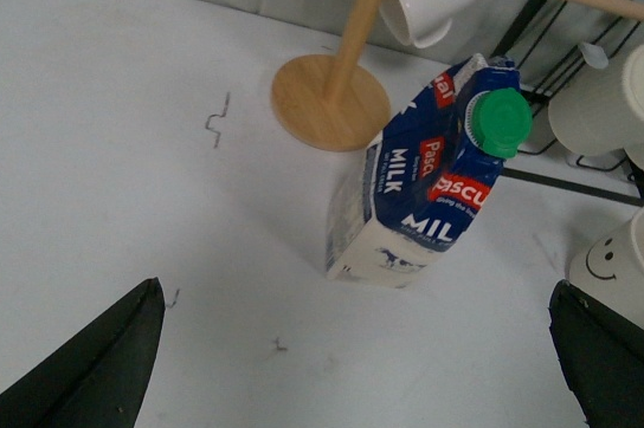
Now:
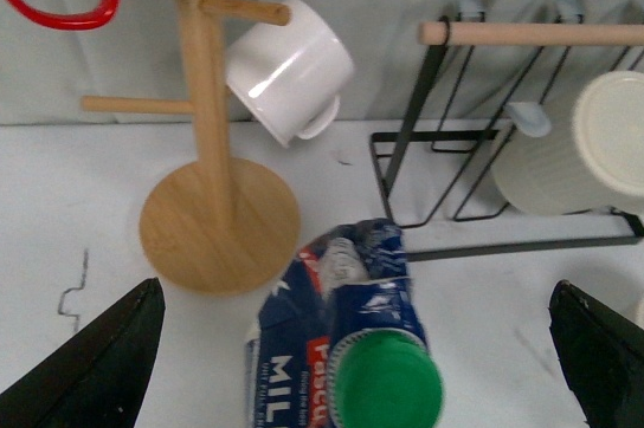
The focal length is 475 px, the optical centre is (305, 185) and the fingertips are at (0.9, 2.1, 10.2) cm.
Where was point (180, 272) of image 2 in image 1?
[299, 123]
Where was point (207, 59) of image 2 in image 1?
out of view
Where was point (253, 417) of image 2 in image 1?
[376, 179]
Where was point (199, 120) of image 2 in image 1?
[362, 2]
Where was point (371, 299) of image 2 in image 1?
[497, 75]
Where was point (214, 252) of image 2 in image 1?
[325, 117]
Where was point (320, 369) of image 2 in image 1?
[429, 155]
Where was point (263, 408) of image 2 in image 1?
[384, 173]
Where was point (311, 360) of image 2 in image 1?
[423, 151]
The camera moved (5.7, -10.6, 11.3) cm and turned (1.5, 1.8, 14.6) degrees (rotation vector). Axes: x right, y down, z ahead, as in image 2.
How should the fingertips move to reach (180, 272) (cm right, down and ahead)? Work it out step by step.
In image 1: (299, 123)
Lens distortion: small
Without the rotation = (299, 123) rotated by (-1.5, -1.8, -14.6) degrees = (270, 141)
Disparity in y = 141 − 272 = -131 px
Pixels from centre = 141 − 185 = -44 px
Depth = (focal length × move down − pixels from centre × move ahead) / disparity = (475 × (-10.6) − (-44) × 11.3) / (-131) = (-5035 − (-497.2)) / (-131) = -4537.8 / (-131) = 34.6 cm
Right of the camera = (x − centre x) × depth / focal length = (180 − 305) × 34.6 / 475 = -9.1 cm
Down from the camera = (y − centre y) × depth / focal length = (272 − 185) × 34.6 / 475 = 6.3 cm
Offset = (right, down, depth) − fingertips = (-9.1, 6.3, 34.6) − (0.9, 2.1, 10.2) = (-10.0, 4.2, 24.4) cm
If I closed now, would that point be between the fingertips? no
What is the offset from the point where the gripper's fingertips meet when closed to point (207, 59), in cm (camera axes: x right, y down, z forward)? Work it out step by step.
In image 1: out of view, so can't triangulate
Depth by eye ≈ 23.6 cm
Right of the camera = (x − centre x) × depth / focal length = (207 − 305) × 23.6 / 475 = -4.9 cm
Down from the camera = (y − centre y) × depth / focal length = (59 − 185) × 23.6 / 475 = -6.3 cm
Offset = (right, down, depth) − fingertips = (-4.9, -6.3, 23.6) − (0.9, 2.1, 10.2) = (-5.8, -8.4, 13.4) cm
If I closed now, would that point be between the fingertips? no
